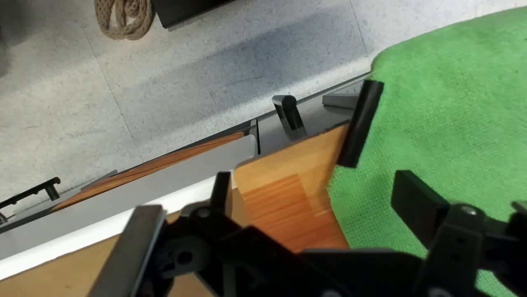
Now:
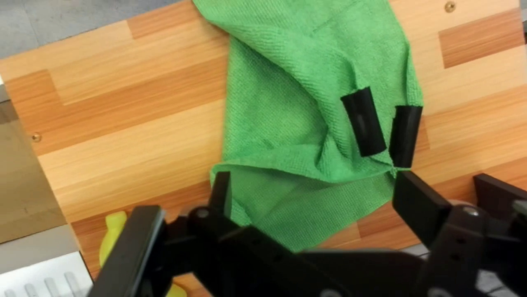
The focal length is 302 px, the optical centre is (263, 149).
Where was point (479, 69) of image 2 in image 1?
out of view
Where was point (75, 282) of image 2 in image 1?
out of view
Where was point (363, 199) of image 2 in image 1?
out of view
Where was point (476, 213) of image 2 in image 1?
on the gripper
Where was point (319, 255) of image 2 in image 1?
on the gripper
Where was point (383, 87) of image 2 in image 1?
out of view
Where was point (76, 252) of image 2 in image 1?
out of view
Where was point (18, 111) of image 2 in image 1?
hidden
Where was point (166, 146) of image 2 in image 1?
hidden
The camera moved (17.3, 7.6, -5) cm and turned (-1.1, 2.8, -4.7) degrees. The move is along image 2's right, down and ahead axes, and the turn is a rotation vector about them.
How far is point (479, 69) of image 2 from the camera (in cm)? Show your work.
In image 1: out of view, so can't triangulate
Estimated depth ≈ 24.6 cm
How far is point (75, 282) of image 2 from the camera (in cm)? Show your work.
In image 1: out of view, so can't triangulate
Estimated depth ≈ 26.7 cm
